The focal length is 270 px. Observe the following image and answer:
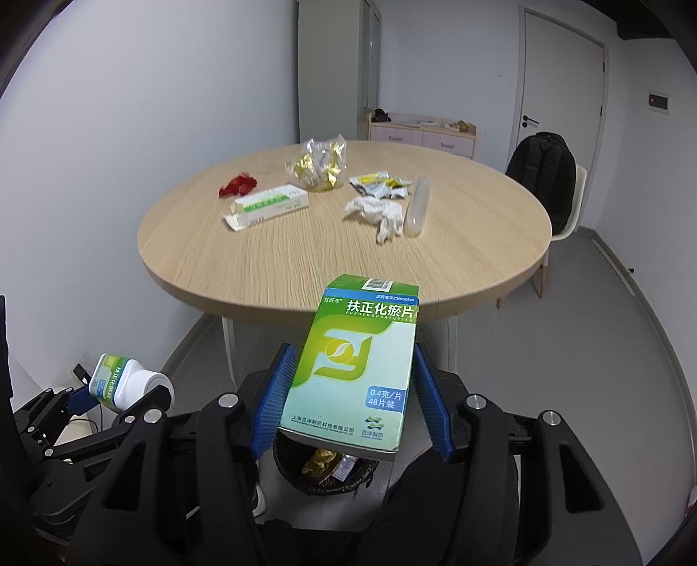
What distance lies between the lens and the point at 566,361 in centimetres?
94.0

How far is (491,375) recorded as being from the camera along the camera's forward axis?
0.932 meters

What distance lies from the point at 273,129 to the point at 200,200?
1.165m

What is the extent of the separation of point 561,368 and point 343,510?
106.1 cm

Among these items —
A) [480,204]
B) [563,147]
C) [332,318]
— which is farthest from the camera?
[563,147]

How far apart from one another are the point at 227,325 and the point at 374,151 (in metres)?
0.601

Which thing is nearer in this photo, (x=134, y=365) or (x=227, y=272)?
(x=134, y=365)

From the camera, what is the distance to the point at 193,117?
2.403 ft

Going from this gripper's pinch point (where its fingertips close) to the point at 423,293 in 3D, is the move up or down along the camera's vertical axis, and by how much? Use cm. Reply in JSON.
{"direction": "up", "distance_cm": 2.9}

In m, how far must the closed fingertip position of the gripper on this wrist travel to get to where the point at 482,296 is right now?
0.148

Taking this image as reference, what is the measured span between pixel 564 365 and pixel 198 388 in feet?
5.152

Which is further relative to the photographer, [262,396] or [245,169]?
[245,169]

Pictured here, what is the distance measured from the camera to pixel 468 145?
1595 mm

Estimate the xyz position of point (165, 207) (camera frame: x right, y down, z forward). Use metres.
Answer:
(-0.364, -0.147, 0.398)

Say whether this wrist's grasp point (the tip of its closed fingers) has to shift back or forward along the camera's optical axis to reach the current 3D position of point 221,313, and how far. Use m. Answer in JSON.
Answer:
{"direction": "forward", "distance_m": 0.087}

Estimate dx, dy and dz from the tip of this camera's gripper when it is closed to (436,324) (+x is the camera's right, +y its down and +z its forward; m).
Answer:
(0.349, 0.139, 1.028)

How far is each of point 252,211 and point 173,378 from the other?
3.190 ft

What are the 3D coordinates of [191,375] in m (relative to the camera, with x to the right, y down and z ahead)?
(-0.677, 0.370, 0.893)

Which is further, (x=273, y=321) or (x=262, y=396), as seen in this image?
(x=273, y=321)

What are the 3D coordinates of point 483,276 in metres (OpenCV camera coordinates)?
(0.119, -0.008, 0.234)

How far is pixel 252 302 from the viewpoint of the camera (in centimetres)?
20.4

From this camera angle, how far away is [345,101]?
1.296 m

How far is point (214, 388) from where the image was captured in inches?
34.06

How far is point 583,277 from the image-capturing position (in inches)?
57.66

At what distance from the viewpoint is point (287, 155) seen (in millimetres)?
655

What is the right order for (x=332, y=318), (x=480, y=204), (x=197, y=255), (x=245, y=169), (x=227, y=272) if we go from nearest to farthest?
1. (x=332, y=318)
2. (x=227, y=272)
3. (x=197, y=255)
4. (x=480, y=204)
5. (x=245, y=169)

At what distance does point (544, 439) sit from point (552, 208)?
1.237 meters
